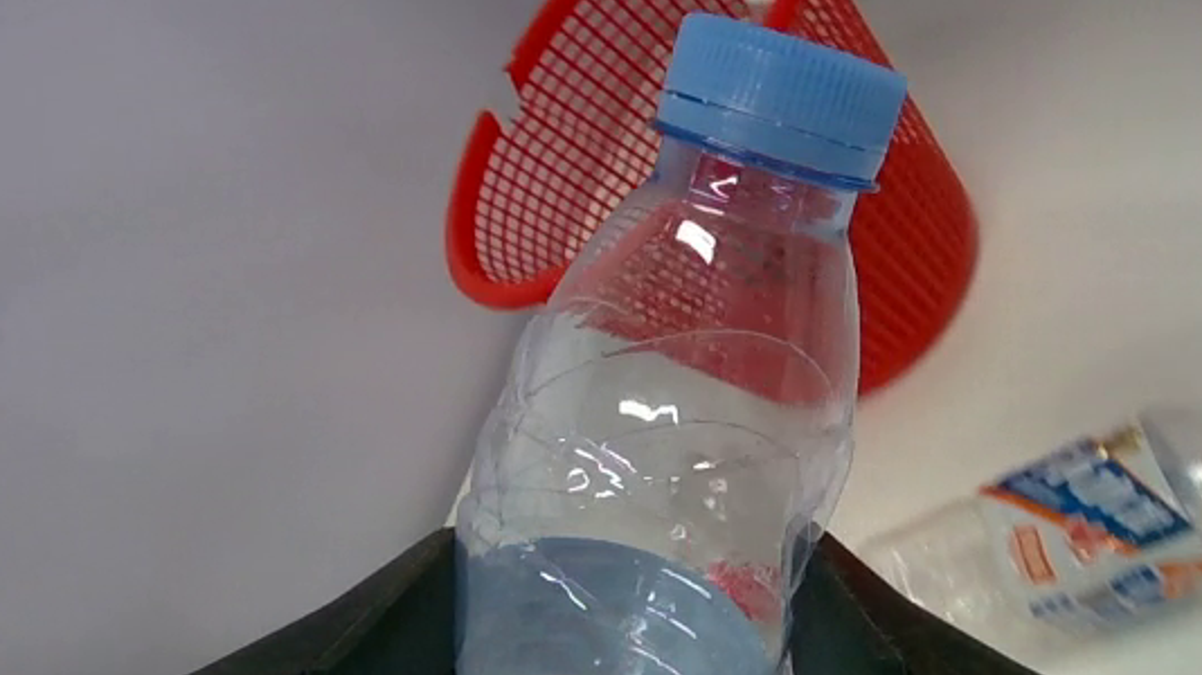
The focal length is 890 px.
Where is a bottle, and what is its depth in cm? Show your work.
Position in the image: (1153, 511)
Opposite edges: (1089, 437), (1164, 608)
Apparent size = sqrt((1164 - 1089)^2 + (608 - 437)^2) = 187 px
Actual size: about 6.9 cm
Distance = focal length * actual size / apparent size = 890 * 6.9 / 187 = 32.8 cm
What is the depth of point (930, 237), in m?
0.446
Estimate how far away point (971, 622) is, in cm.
36.3
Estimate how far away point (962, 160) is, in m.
0.526
